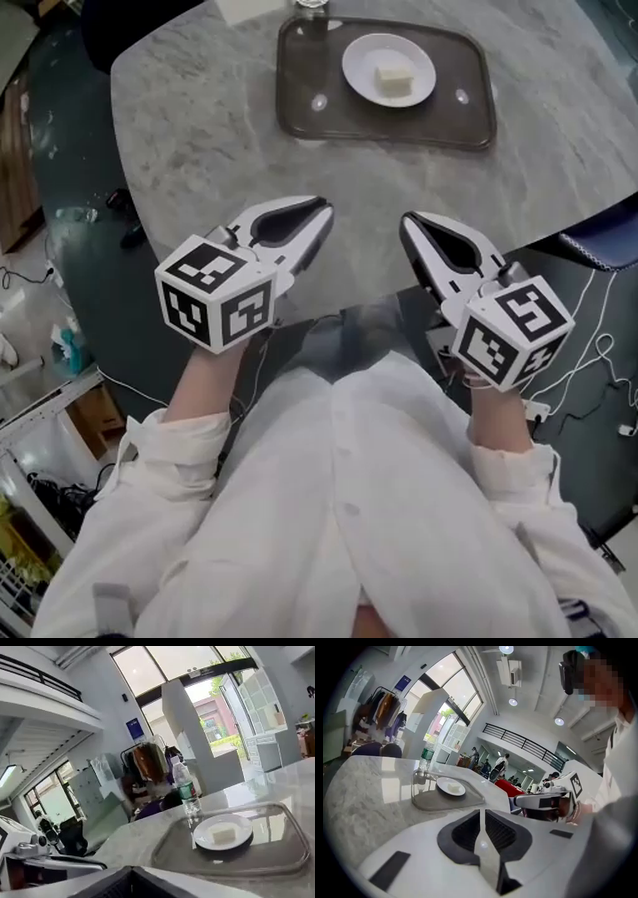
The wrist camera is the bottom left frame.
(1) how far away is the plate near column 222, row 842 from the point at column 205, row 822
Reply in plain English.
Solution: The point at column 205, row 822 and the plate near column 222, row 842 are 0.11m apart.
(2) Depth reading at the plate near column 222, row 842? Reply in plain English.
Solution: The plate near column 222, row 842 sits 0.29m from the camera.
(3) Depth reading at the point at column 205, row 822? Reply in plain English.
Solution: The z-distance from the camera to the point at column 205, row 822 is 0.39m.
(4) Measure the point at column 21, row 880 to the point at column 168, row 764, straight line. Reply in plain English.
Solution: The Euclidean distance from the point at column 21, row 880 to the point at column 168, row 764 measures 2.88m.
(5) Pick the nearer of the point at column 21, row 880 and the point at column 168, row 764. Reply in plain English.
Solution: Between the point at column 168, row 764 and the point at column 21, row 880, the nearer to the camera turns out to be the point at column 21, row 880.
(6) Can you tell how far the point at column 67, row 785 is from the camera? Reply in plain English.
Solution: Relative to the camera, the point at column 67, row 785 sits at a depth of 3.81m.
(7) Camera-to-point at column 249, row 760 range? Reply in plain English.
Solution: The estimated depth of the point at column 249, row 760 from the camera is 3.62m.
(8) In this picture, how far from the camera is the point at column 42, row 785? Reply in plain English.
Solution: In this image, the depth of the point at column 42, row 785 is roughly 3.81m.
